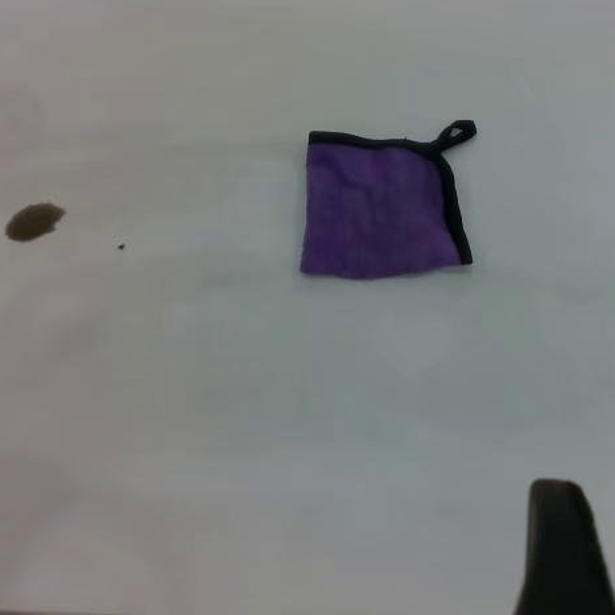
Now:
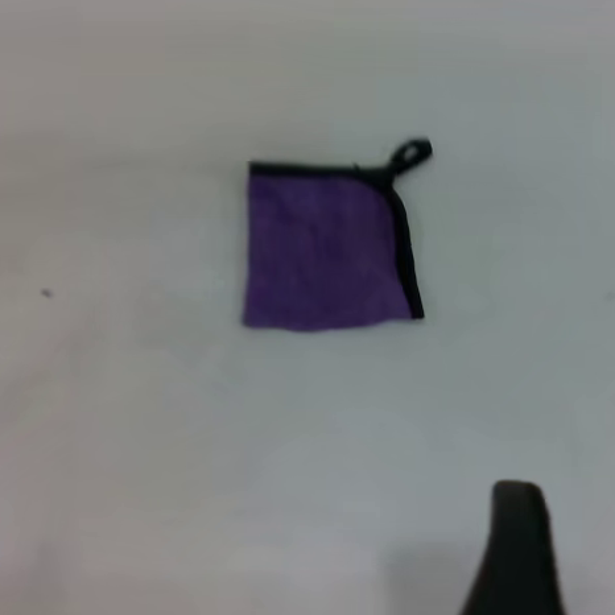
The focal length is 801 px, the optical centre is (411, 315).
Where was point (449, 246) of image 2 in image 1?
[495, 207]
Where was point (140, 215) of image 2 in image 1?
[209, 185]
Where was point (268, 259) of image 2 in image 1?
[325, 216]
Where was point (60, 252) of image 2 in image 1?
[135, 215]
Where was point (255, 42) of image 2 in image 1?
[316, 52]
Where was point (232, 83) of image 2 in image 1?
[295, 83]
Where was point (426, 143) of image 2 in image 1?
[471, 125]
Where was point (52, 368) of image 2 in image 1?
[122, 310]
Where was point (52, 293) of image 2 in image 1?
[126, 248]
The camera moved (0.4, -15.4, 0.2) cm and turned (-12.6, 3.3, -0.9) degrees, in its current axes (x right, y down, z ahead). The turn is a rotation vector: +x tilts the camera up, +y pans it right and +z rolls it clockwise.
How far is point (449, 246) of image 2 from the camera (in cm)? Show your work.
Match in image 1: (495, 207)
Lens distortion: small
With the camera's turn undone = (495, 207) rotated by (12.6, -3.3, 0.9) degrees = (455, 21)
Disparity in y = 21 − 246 = -225 px
Pixels from centre = 21 − 315 = -294 px
Depth = (focal length × move down − pixels from centre × move ahead) / disparity = (801 × (-15.4) − (-294) × 0.2) / (-225) = (-12335.4 − (-58.8)) / (-225) = -12276.6 / (-225) = 54.6 cm
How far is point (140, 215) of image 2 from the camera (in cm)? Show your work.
Match in image 1: (209, 185)
Lens distortion: small
With the camera's turn undone = (209, 185) rotated by (12.6, -3.3, 0.9) degrees = (148, -14)
Disparity in y = -14 − 215 = -229 px
Pixels from centre = -14 − 315 = -329 px
Depth = (focal length × move down − pixels from centre × move ahead) / disparity = (801 × (-15.4) − (-329) × 0.2) / (-229) = (-12335.4 − (-65.8)) / (-229) = -12269.6 / (-229) = 53.6 cm
